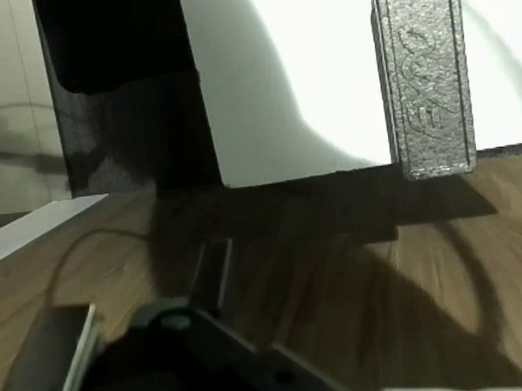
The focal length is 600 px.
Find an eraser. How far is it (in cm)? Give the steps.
Location: (428, 80)
Endpoints: (380, 83), (467, 72)
Size in the image = √((467 − 380)² + (83 − 72)²) = 88 px
True size ≈ 5.8 cm
Distance from the camera = focal length × true size / size in the image = 600 × 5.8 / 88 = 39.5 cm
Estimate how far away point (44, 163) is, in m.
1.330
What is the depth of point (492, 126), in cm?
40.8
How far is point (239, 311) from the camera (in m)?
0.640
